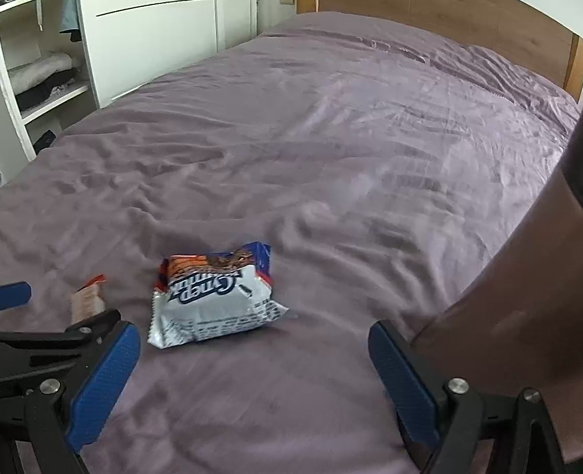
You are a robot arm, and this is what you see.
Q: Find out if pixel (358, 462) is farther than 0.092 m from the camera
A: Yes.
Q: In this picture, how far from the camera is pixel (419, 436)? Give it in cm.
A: About 7.1 cm.
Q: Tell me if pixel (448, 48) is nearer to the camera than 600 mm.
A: No.
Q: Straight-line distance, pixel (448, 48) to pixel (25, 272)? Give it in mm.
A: approx 1332 mm
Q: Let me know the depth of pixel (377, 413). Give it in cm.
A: The camera is 15.5 cm from pixel (377, 413).
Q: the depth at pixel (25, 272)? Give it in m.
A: Roughly 0.198 m.
